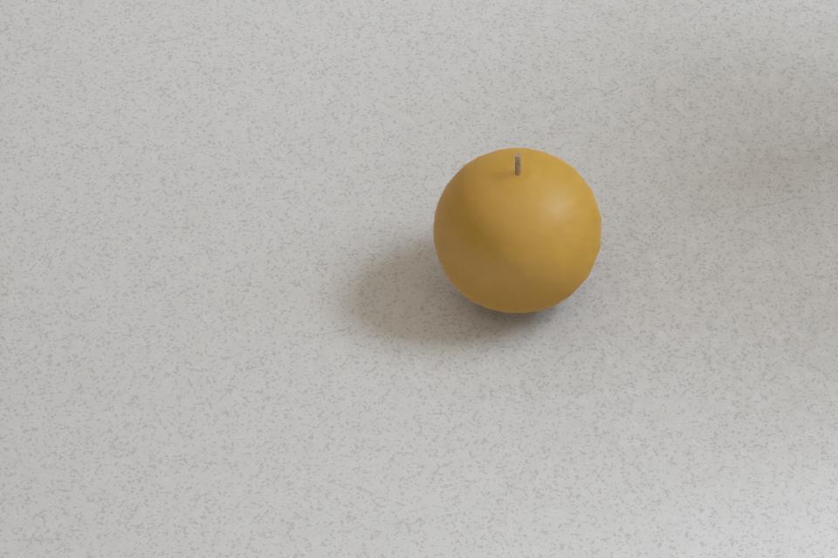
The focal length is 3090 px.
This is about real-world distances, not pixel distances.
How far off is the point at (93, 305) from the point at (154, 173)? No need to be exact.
8 centimetres
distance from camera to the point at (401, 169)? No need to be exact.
135 centimetres
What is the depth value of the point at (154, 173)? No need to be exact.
135 centimetres
